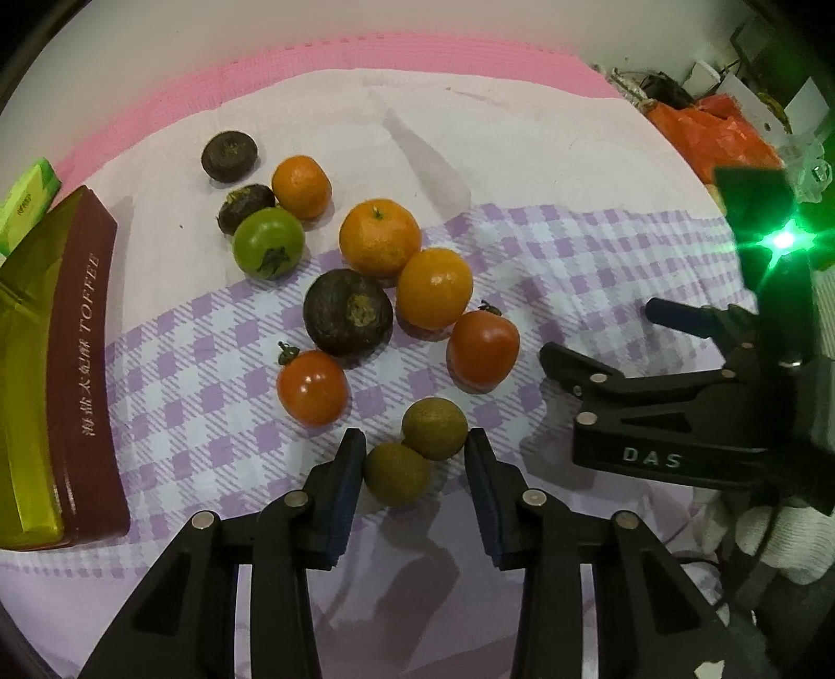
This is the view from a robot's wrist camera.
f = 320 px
Looking at the dark brown round fruit located at column 349, row 314, how wide is it in inches?
=> Roughly 1.5 in.
Between the checked purple-and-white cloth located at column 204, row 434 and the dark brown round fruit located at column 349, row 314, what's the distance in inches?
=> Roughly 3.5 in.
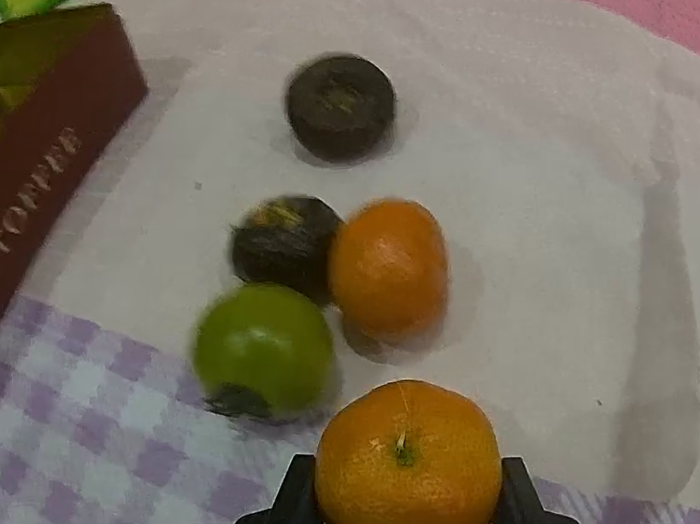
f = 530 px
Looking at the green fruit located at column 262, row 343, how wide is it in inches?
=> Roughly 1.5 in.
Between the dark round fruit located at column 338, row 104 and the green fruit located at column 262, row 343, what's the distance in inches?
=> Roughly 4.2 in.
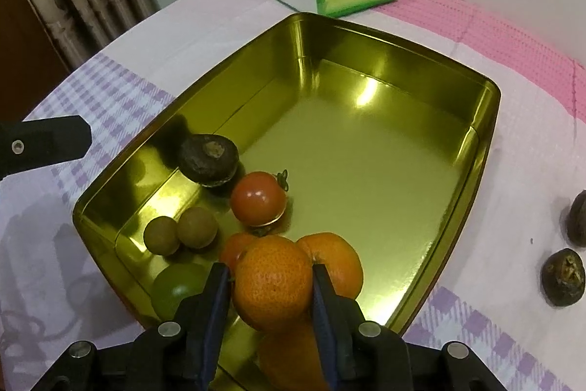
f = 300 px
Looking at the dark fruit located at column 207, row 157, how wide is it in inches?
=> Roughly 1.5 in.
Between the dark fruit located at column 207, row 157 and the tray located at column 381, row 128, what's the distance in inches?
=> Roughly 4.9 in.
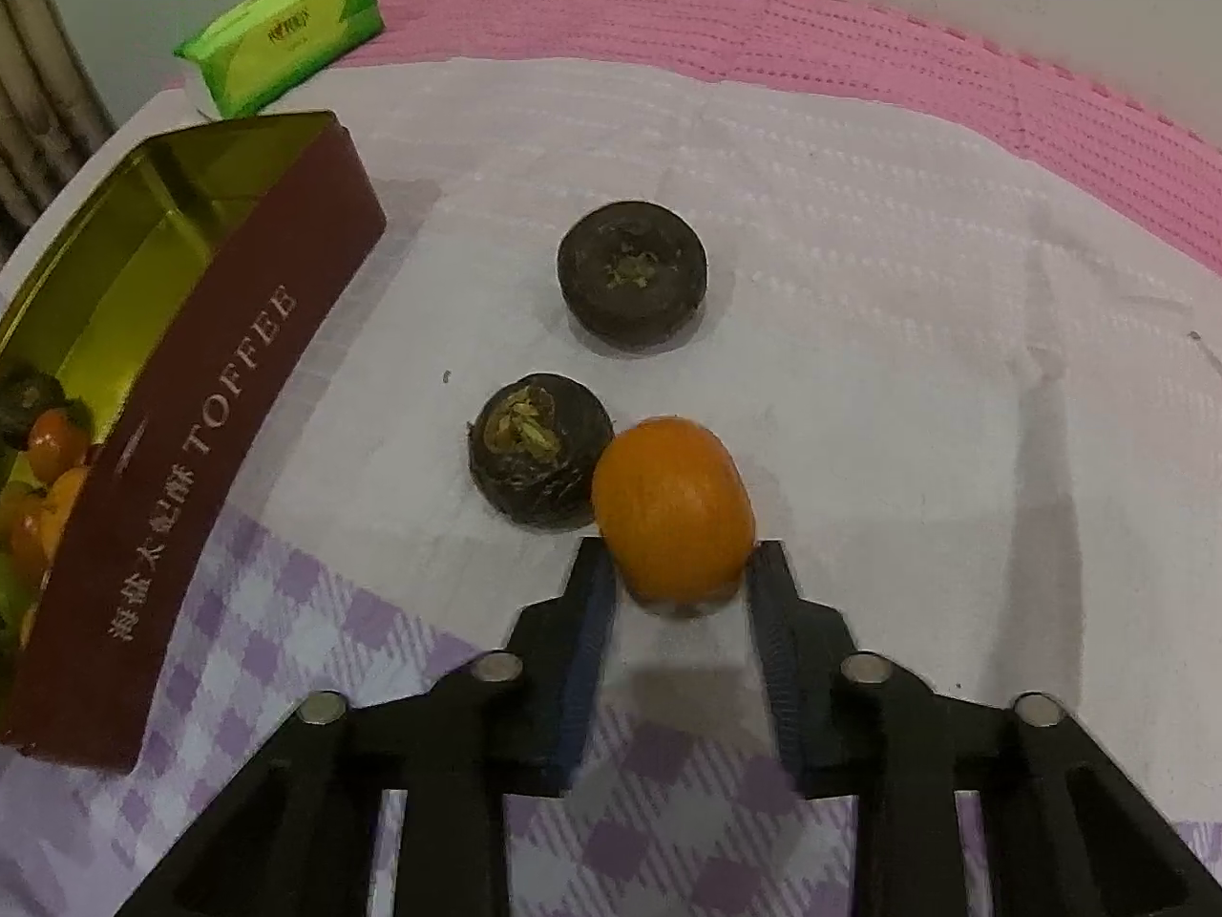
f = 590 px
Looking at the dark round fruit located at column 629, row 263, how wide is it in inches?
=> Roughly 1.7 in.
